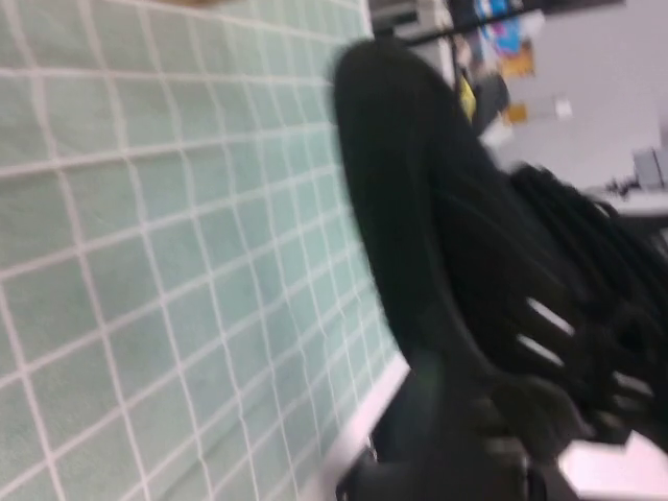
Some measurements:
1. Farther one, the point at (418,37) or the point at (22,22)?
the point at (418,37)
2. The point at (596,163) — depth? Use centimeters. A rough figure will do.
220 centimeters
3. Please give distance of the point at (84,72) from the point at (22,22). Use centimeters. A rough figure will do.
4 centimeters
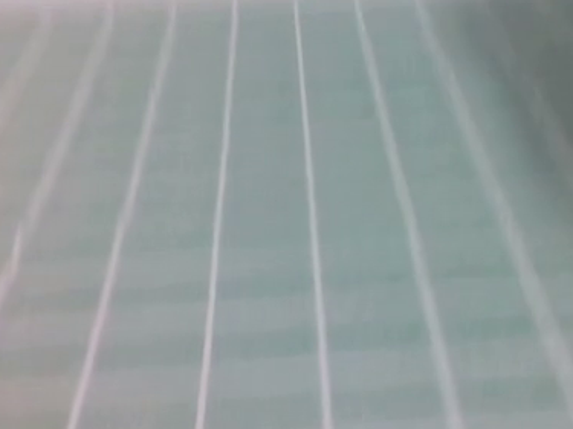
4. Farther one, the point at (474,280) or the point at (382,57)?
the point at (382,57)
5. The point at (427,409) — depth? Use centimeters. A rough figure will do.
34 centimeters
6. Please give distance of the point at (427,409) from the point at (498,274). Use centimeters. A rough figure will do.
9 centimeters
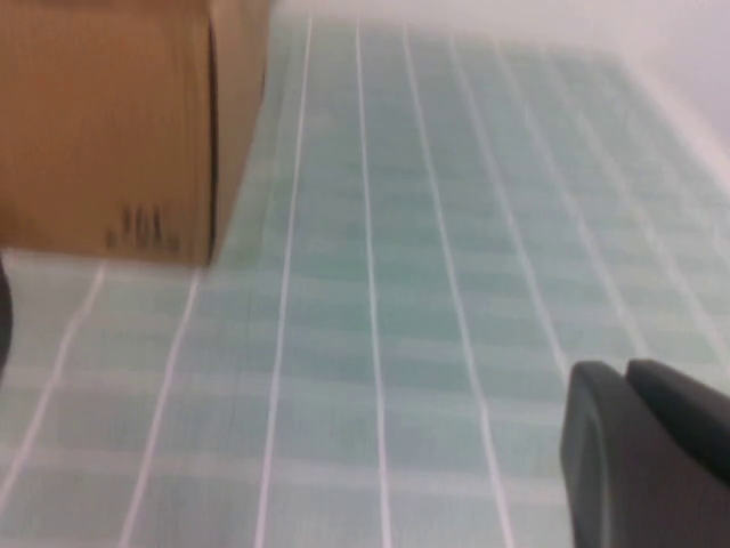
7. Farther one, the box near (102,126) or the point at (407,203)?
the point at (407,203)
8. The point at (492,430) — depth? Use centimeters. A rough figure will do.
32 centimeters
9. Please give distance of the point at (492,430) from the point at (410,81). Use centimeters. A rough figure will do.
41 centimeters
